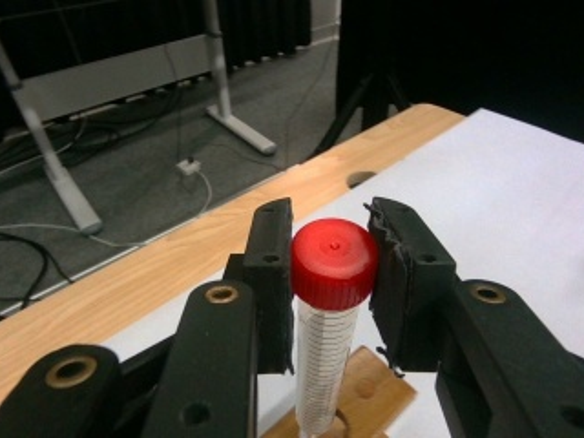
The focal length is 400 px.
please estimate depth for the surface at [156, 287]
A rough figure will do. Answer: 373 millimeters.
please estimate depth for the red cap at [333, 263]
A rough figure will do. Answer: 84 millimeters.
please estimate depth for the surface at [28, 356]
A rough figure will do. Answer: 320 millimeters.
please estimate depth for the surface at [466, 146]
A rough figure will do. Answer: 511 millimeters.
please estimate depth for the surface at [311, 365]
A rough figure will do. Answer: 107 millimeters.
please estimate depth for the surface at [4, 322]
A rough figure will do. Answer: 345 millimeters.
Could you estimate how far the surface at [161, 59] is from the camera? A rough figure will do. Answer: Depth: 1556 millimeters.
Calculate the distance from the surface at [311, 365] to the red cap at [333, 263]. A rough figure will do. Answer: Close to 38 millimeters.
